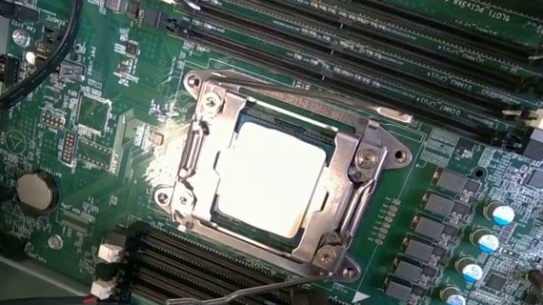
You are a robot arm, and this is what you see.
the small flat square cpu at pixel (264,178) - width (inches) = 1.7
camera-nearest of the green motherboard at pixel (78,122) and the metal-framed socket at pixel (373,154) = metal-framed socket
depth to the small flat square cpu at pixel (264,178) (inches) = 6.3
